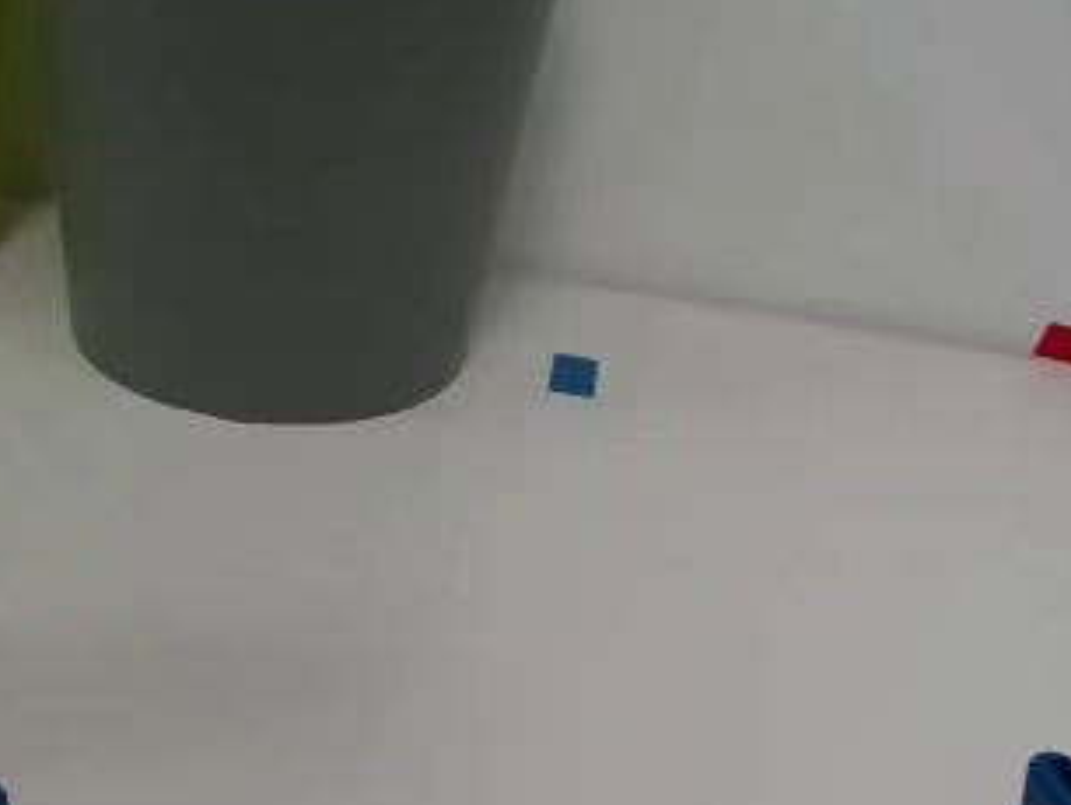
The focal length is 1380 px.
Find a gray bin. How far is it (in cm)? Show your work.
Position in the image: (299, 54)
Opposite edges: (57, 40), (524, 113)
Size in the image = sqrt((524 - 57)^2 + (113 - 40)^2) = 473 px
Actual size: about 15.9 cm
Distance = focal length * actual size / size in the image = 1380 * 15.9 / 473 = 46.4 cm
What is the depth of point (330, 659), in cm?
37.9
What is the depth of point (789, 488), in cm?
51.2
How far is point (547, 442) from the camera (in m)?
0.514
